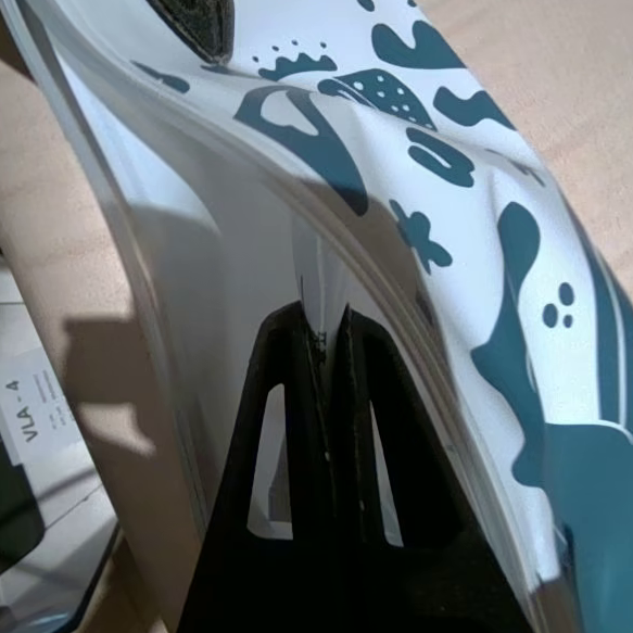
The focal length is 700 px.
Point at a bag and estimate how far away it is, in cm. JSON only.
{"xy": [318, 174], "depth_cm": 11.4}
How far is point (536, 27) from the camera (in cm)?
20.9
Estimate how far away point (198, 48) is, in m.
0.13
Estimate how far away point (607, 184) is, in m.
0.21
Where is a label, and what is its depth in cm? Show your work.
Pixel: (28, 405)
Edge pixels: (11, 359), (49, 456)
Span in the image = √((49 - 11)² + (456 - 359)²) = 104 px
Actual span ≈ 10.4 cm
Depth = focal length · actual span / span in the image = 700 · 10.4 / 104 = 70.0 cm
